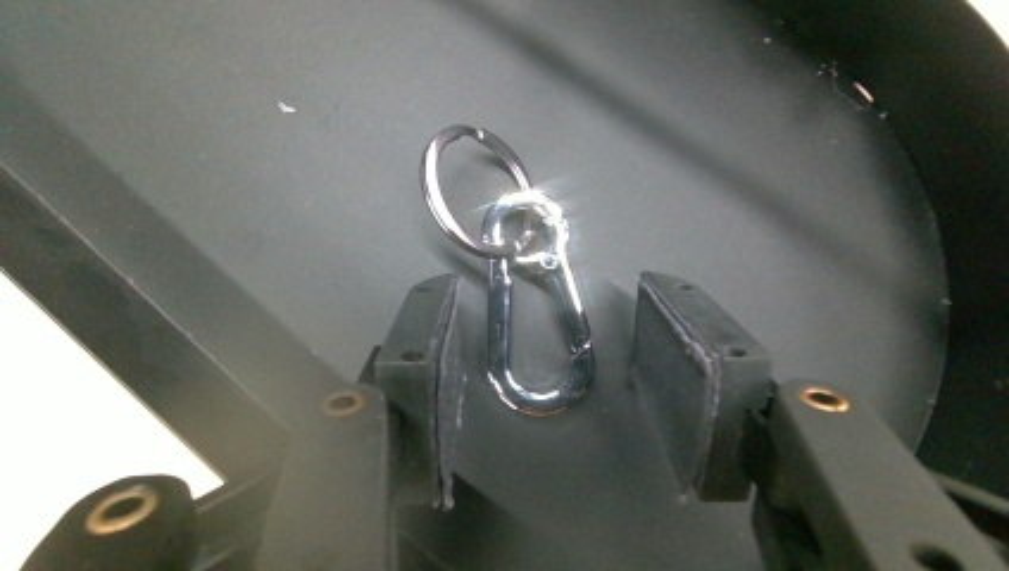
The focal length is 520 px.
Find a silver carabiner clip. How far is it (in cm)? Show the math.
Location: (536, 253)
Endpoints: (465, 126), (565, 407)
Apparent size = sqrt((565 - 465)^2 + (407 - 126)^2) = 298 px
Real size ≈ 7.0 cm
Distance from the camera = focal length * real size / apparent size = 520 * 7.0 / 298 = 12.2 cm
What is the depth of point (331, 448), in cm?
6.3
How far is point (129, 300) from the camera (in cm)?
12.0
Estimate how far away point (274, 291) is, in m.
0.121
